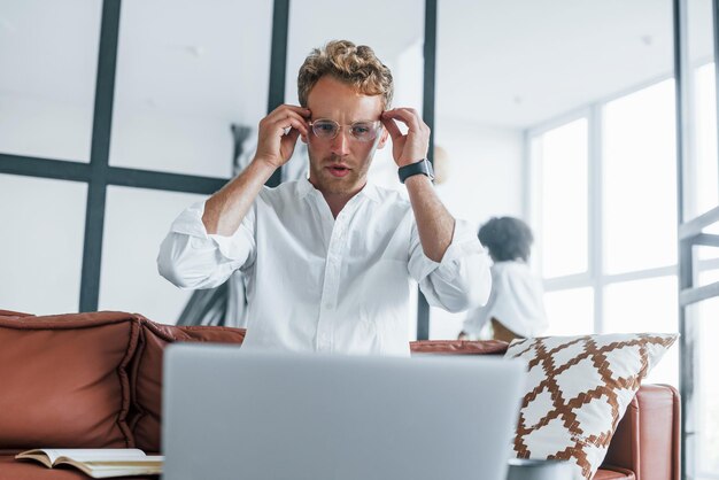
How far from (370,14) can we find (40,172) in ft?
4.99

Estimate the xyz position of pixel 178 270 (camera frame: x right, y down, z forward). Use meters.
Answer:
(-0.36, 0.06, 1.64)

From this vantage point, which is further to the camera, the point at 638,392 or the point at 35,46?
the point at 35,46

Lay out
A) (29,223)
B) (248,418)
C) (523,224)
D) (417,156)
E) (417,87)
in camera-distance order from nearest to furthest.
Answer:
1. (248,418)
2. (417,156)
3. (29,223)
4. (417,87)
5. (523,224)

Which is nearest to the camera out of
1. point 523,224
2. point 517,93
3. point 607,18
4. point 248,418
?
point 248,418

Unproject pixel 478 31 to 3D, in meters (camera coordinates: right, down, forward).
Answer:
(0.87, -1.52, 6.02)

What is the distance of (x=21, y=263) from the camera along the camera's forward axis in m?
2.95

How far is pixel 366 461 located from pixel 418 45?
3.07 metres

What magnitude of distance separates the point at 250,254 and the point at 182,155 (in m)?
1.51

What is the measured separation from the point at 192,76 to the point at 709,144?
6.69 ft

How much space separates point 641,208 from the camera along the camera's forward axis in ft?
22.1

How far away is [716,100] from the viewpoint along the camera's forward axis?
298 cm

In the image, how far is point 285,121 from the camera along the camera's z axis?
5.74 ft

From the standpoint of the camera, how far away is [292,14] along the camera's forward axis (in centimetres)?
339

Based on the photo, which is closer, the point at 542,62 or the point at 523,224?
the point at 523,224

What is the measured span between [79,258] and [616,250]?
16.5ft

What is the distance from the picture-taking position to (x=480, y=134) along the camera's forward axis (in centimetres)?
794

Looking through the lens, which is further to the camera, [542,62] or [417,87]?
[542,62]

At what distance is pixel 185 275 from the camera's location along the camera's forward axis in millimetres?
1655

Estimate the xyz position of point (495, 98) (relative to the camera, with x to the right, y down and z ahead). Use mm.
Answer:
(1216, -1267, 7371)

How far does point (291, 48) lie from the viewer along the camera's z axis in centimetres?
334

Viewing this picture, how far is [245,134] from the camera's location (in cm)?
327

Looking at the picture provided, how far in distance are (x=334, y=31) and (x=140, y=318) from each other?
183cm
